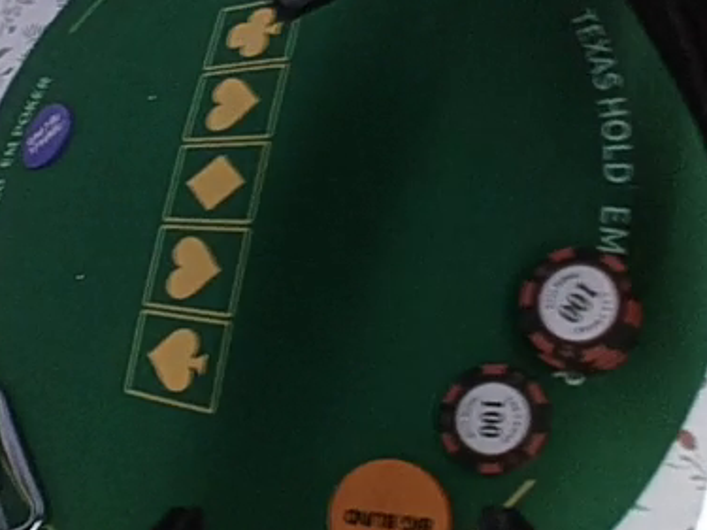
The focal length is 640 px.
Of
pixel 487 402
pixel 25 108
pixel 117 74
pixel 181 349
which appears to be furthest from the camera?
pixel 25 108

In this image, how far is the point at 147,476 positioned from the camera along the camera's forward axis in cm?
28.6

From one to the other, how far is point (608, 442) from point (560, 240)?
79 millimetres

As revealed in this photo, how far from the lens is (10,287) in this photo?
1.192ft

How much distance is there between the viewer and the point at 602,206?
23.8cm

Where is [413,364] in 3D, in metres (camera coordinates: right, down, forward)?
(0.024, 0.040, 0.252)

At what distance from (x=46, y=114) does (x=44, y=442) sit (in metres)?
0.216

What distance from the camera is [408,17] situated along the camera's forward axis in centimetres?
29.9

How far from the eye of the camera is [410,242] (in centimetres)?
26.7

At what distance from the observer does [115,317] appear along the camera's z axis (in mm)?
320

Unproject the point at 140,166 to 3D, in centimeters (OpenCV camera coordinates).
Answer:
(-11.9, -5.4, 34.3)

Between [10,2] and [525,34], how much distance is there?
0.454 m

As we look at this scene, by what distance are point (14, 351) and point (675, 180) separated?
0.359m

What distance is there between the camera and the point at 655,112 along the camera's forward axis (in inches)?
9.38

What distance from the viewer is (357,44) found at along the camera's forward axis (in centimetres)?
30.7

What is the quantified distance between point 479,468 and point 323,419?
0.070 metres

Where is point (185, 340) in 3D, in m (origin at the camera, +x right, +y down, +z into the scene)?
(-0.080, 0.037, 0.299)

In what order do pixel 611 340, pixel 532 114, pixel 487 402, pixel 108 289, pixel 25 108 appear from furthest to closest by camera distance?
pixel 25 108 → pixel 108 289 → pixel 532 114 → pixel 487 402 → pixel 611 340

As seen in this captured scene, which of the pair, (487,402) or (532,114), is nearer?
(487,402)

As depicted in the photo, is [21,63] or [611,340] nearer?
[611,340]

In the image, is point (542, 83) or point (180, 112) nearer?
point (542, 83)

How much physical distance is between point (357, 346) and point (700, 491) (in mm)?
146

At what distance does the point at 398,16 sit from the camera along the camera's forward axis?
0.302 meters
